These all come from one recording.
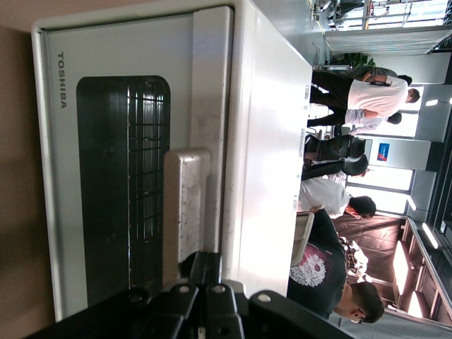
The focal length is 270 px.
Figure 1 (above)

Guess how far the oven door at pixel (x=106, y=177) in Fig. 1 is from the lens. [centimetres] Along the camera's viewing axis, the oven door at pixel (x=106, y=177) in Fig. 1 is 24.7 centimetres out.
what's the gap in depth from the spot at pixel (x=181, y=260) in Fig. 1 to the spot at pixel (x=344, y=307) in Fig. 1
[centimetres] Behind the spot at pixel (x=181, y=260) in Fig. 1, at a greater camera distance, sits the spot at pixel (x=344, y=307) in Fig. 1, by 129.4 centimetres.
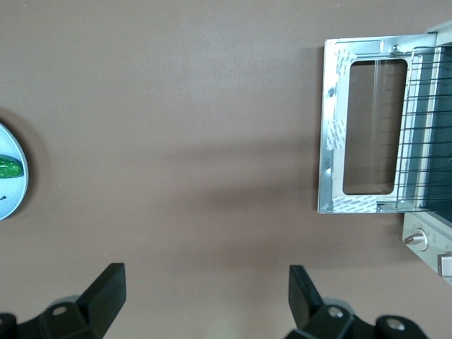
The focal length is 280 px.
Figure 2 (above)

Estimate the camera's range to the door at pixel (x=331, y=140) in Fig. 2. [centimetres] The door at pixel (x=331, y=140) in Fig. 2 has a depth from the camera of 46.1 centimetres.
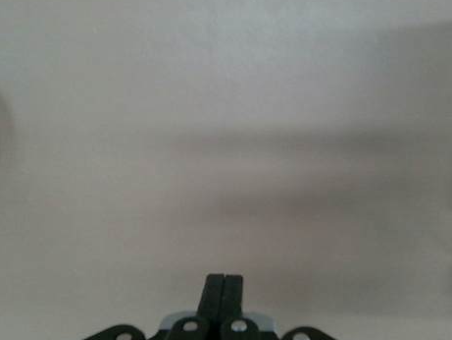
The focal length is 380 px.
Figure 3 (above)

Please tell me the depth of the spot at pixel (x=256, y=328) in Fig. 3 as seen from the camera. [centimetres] From the lens, the spot at pixel (x=256, y=328) in Fig. 3 is about 10.5 centimetres away.
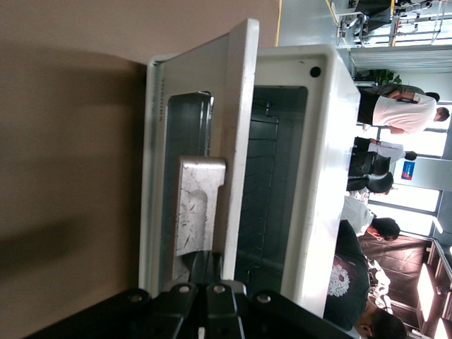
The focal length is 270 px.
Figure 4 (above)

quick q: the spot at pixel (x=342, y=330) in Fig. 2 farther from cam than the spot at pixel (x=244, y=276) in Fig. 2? no
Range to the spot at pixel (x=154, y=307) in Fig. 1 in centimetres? The camera sees the spot at pixel (x=154, y=307) in Fig. 1 at a depth of 9.7 centimetres.
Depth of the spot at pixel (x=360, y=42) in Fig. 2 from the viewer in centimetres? The spot at pixel (x=360, y=42) in Fig. 2 appears at a camera distance of 41.8 centimetres.
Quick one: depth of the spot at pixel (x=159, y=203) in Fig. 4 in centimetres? In camera coordinates, the spot at pixel (x=159, y=203) in Fig. 4 has a depth of 28.7 centimetres.
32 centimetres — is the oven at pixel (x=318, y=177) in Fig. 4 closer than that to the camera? yes
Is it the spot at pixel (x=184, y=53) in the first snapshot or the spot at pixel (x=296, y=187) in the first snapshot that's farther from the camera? As for the spot at pixel (x=184, y=53) in the first snapshot and the spot at pixel (x=296, y=187) in the first snapshot, the farther away is the spot at pixel (x=296, y=187) in the first snapshot.
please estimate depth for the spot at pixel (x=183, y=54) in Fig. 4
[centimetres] The spot at pixel (x=183, y=54) in Fig. 4 appears at a camera distance of 21.9 centimetres.
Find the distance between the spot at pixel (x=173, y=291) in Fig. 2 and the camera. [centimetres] The camera is separated from the spot at pixel (x=173, y=291) in Fig. 2 by 57.9 centimetres.
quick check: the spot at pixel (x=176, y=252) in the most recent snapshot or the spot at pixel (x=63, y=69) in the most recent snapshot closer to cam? The nearer to the camera, of the spot at pixel (x=176, y=252) in the most recent snapshot and the spot at pixel (x=63, y=69) in the most recent snapshot, is the spot at pixel (x=176, y=252) in the most recent snapshot.
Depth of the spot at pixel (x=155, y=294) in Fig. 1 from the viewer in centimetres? Relative to the camera, the spot at pixel (x=155, y=294) in Fig. 1 sits at a depth of 31.0 centimetres.
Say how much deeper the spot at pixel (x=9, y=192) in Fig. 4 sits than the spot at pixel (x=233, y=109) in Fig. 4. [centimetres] The camera's distance to the spot at pixel (x=9, y=192) in Fig. 4 is greater than its distance to the spot at pixel (x=233, y=109) in Fig. 4 by 5.6 centimetres.
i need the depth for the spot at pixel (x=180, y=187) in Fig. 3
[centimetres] Along the camera's viewing axis, the spot at pixel (x=180, y=187) in Fig. 3 is 53.4 centimetres out.
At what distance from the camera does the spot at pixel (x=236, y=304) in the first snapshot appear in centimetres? The camera sees the spot at pixel (x=236, y=304) in the first snapshot at a depth of 10.1 centimetres.
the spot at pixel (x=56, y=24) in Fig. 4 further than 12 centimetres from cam yes
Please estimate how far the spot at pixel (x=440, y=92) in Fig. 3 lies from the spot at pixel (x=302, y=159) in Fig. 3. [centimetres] As the crow flies, the spot at pixel (x=440, y=92) in Fig. 3 to the spot at pixel (x=302, y=159) in Fig. 3 is 19.8 centimetres.
